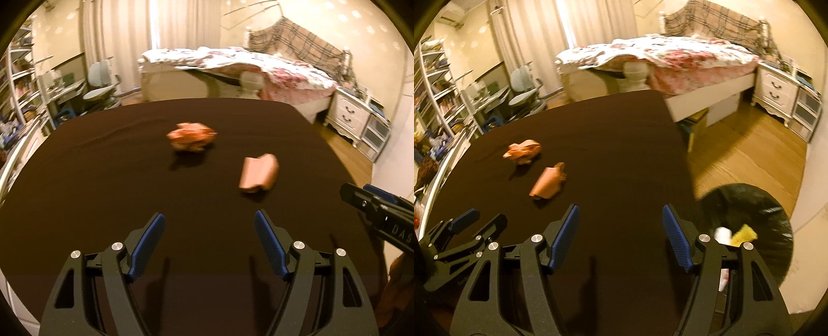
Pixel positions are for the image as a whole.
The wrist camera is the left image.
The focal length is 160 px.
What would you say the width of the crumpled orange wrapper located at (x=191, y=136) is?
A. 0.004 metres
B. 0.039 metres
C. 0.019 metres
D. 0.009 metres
B.
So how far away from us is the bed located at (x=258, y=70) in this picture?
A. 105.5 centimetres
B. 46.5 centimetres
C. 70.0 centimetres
B.
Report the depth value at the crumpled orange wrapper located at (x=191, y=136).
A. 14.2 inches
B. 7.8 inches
B.
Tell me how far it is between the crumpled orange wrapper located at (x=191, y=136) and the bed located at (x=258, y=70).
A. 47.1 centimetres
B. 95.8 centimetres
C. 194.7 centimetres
A.
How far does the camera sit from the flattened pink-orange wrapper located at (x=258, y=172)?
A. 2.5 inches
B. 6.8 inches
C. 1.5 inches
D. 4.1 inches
B.
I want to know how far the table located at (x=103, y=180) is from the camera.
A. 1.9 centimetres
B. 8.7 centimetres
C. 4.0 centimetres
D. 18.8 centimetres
D.
